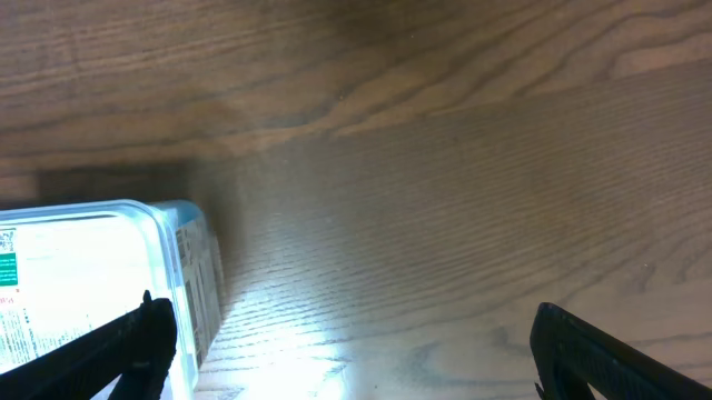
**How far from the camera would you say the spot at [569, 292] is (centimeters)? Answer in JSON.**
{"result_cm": 29.7}

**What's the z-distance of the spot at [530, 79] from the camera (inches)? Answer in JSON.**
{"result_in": 10.9}

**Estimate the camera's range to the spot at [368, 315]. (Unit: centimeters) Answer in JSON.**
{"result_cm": 29.0}

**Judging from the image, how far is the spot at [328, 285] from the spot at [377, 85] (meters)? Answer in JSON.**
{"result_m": 0.159}

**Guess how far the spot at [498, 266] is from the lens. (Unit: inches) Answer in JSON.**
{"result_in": 11.5}

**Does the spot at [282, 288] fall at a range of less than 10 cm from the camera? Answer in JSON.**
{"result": false}

